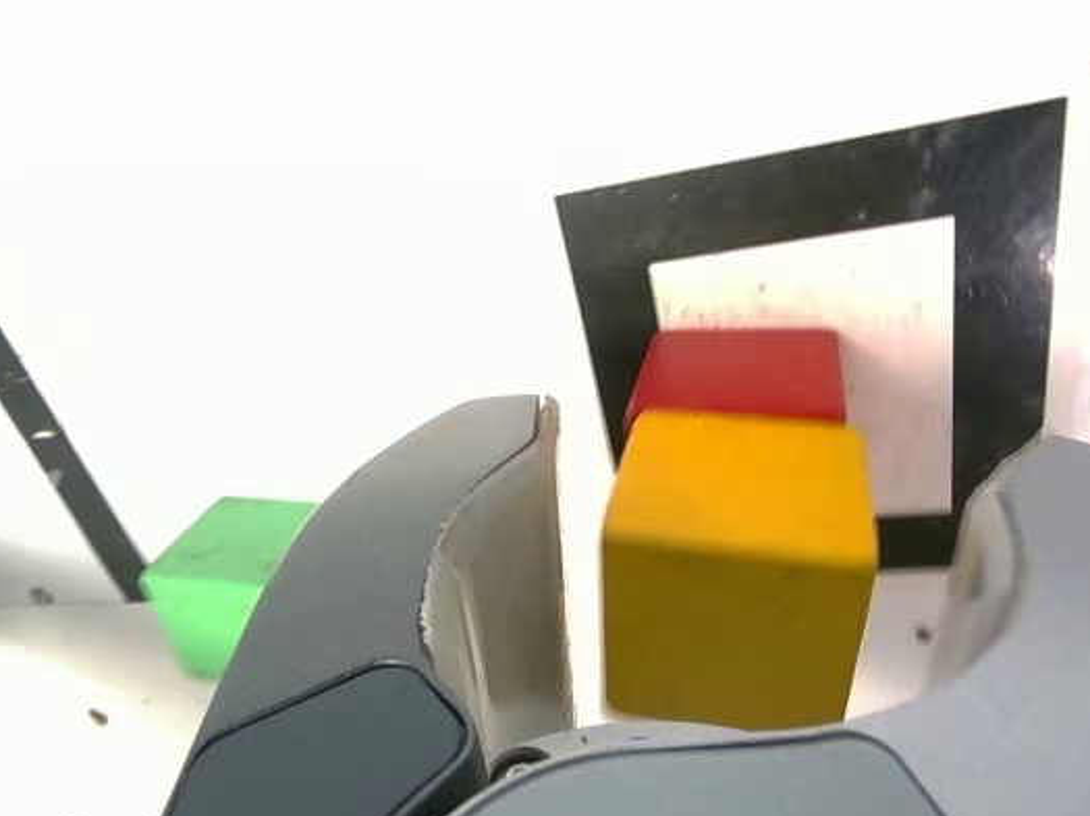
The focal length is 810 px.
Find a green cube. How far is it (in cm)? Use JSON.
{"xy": [208, 582], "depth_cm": 21.2}
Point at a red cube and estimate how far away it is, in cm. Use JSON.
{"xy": [756, 370], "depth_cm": 16.2}
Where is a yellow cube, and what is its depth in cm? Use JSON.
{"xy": [738, 530], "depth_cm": 12.1}
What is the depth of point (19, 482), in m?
0.268
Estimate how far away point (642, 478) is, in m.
0.133
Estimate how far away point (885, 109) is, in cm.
15.1
